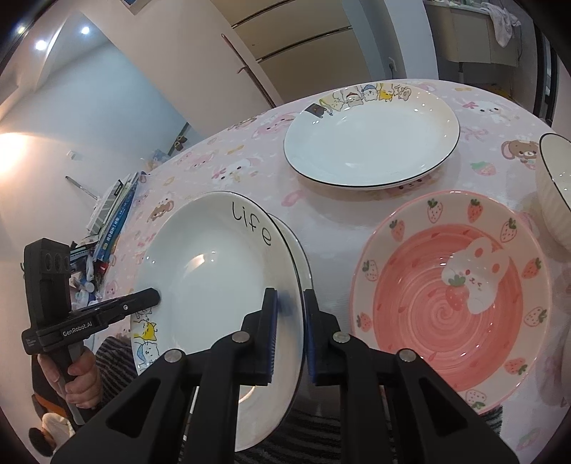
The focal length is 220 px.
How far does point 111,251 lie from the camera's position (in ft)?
1.49

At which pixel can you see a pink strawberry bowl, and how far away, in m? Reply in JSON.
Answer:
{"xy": [446, 296], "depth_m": 0.116}

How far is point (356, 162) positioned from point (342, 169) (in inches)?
0.71

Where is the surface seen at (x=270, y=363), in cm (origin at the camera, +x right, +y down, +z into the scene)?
(-0.5, 4.4, 6.8)

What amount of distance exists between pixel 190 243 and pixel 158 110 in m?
3.65

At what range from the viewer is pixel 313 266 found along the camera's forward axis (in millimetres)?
186

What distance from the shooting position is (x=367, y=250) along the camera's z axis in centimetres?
10.9

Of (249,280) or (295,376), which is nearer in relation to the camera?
(295,376)

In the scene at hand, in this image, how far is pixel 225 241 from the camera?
17.7 cm

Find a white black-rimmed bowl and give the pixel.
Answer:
(555, 186)

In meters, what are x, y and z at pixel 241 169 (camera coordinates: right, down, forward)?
(-0.064, -0.103, 0.311)

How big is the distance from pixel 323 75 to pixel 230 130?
844 mm

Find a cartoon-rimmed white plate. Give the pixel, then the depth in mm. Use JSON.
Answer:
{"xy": [371, 139], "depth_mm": 226}

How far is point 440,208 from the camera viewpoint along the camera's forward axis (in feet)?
0.35

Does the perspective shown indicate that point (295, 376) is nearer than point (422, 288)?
Yes

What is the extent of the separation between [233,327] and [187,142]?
3.31m

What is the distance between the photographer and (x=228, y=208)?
0.535ft

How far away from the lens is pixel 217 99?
143.0 cm

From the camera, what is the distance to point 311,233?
20.4cm

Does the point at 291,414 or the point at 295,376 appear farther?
the point at 291,414
